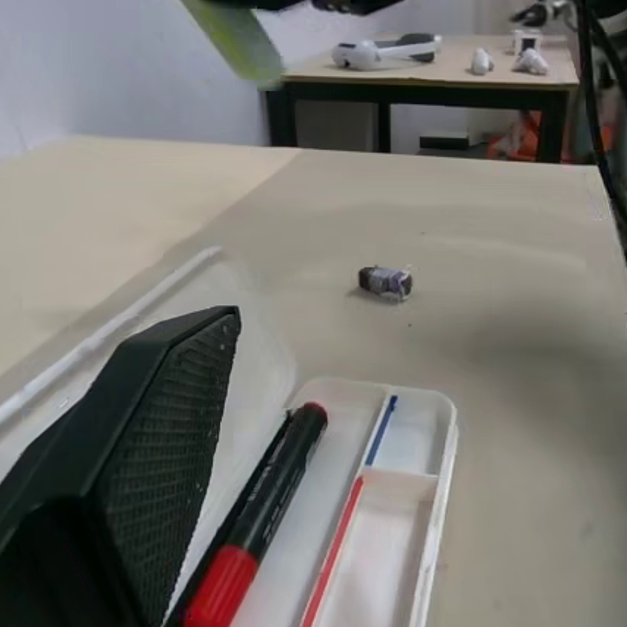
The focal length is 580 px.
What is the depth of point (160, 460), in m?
0.070
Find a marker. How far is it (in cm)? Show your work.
Pixel: (237, 563)
Edge pixels: (240, 517), (274, 534)
Span in pixels = sqrt((274 - 240)^2 + (534 - 517)^2) = 38 px
Actual span ≈ 1.5 cm
Distance from the camera = focal length * actual span / span in pixels = 580 * 1.5 / 38 = 22.9 cm
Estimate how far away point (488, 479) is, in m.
0.268
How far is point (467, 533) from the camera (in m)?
0.241
